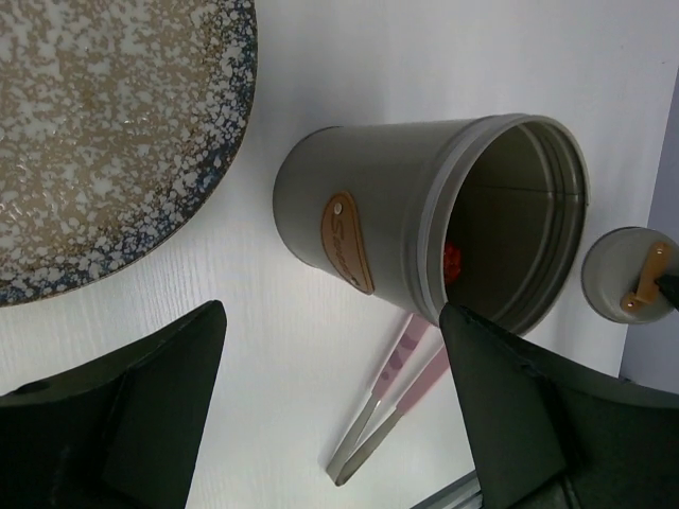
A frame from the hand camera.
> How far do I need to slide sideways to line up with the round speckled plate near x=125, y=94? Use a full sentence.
The lateral move that lines the hand up with the round speckled plate near x=125, y=94 is 4.4 in to the left.
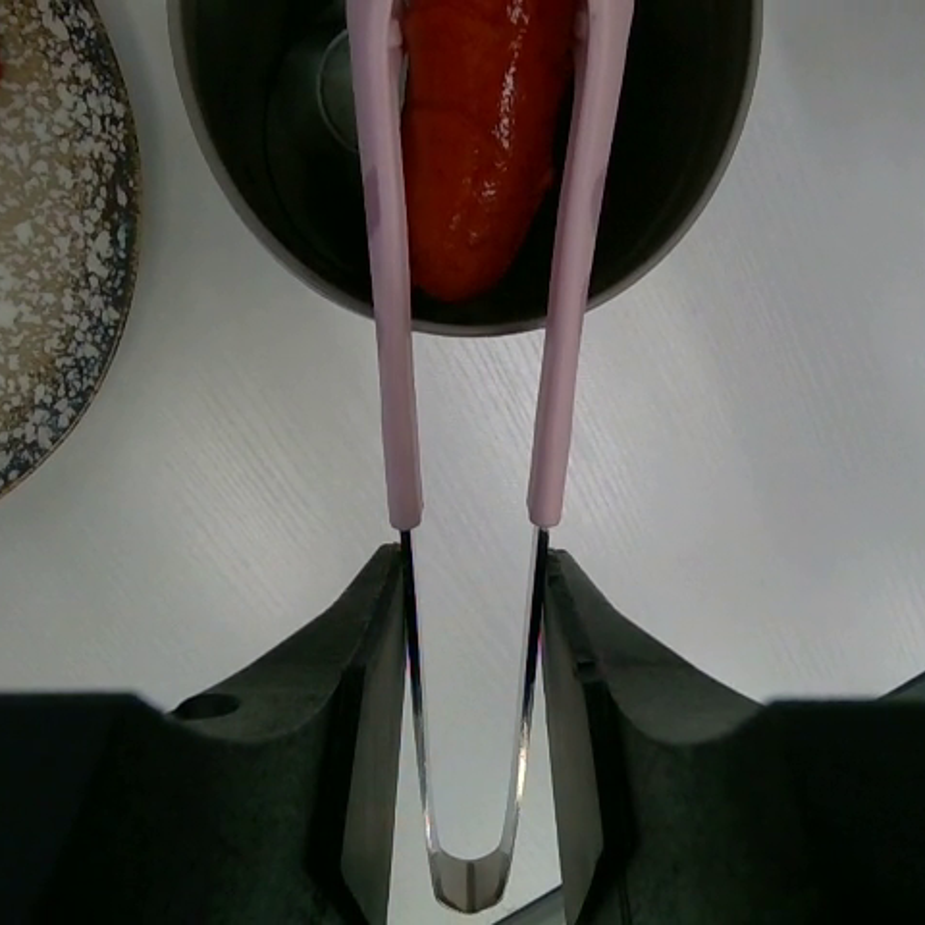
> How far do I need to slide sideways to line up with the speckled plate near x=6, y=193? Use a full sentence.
The lateral move that lines the hand up with the speckled plate near x=6, y=193 is 6.3 in to the left.
